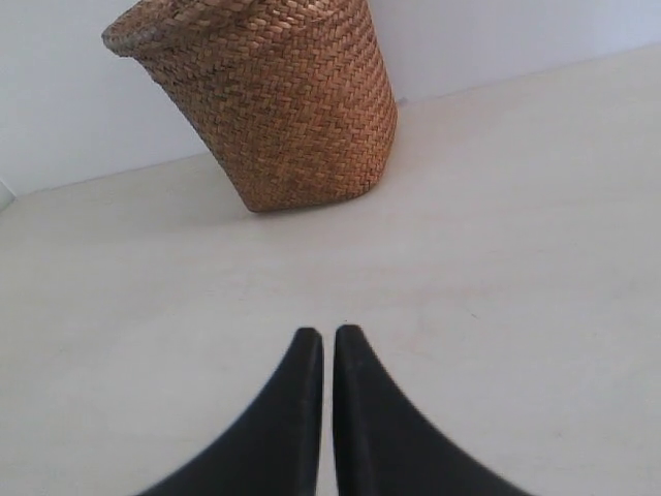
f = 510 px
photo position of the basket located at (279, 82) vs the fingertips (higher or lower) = higher
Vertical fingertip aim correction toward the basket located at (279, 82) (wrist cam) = up
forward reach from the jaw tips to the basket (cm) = 35.1
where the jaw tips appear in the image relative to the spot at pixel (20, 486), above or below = above
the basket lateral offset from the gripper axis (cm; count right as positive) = -3.8
